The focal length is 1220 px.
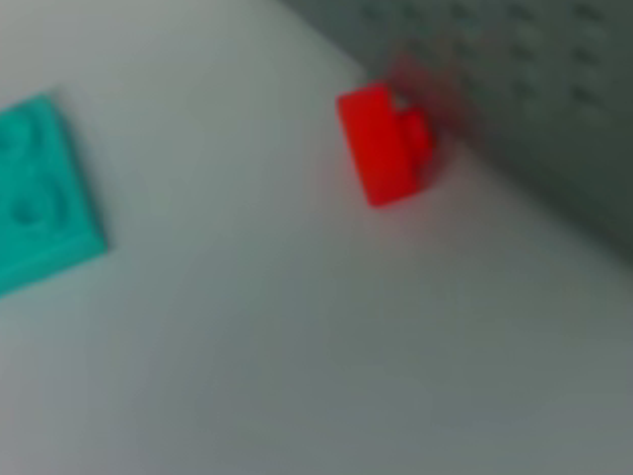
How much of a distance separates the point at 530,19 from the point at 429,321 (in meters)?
0.078

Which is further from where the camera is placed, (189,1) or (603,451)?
(189,1)

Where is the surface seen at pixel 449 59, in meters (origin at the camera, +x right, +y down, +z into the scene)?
(0.020, -0.026, 0.181)

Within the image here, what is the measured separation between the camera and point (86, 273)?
0.230 m

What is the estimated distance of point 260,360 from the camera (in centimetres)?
21.8

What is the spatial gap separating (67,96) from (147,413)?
0.066 m

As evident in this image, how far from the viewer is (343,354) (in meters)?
0.215

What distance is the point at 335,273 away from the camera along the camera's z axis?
8.69 inches

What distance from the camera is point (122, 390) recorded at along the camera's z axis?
221mm

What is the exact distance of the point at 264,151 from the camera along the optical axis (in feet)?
0.760

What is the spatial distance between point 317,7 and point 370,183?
32 millimetres

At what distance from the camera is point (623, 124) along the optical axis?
0.505ft

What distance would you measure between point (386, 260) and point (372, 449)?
3.4 cm

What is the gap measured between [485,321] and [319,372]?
30mm

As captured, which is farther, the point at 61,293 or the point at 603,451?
the point at 61,293

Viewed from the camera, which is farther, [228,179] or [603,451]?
[228,179]

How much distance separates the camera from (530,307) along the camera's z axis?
0.695 ft

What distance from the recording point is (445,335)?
21.3 centimetres

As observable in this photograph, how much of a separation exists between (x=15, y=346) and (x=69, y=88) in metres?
0.052

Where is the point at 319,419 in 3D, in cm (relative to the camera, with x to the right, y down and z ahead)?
(0.1, 3.1, 21.2)

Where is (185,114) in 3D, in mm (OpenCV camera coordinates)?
(-25, -24, 237)
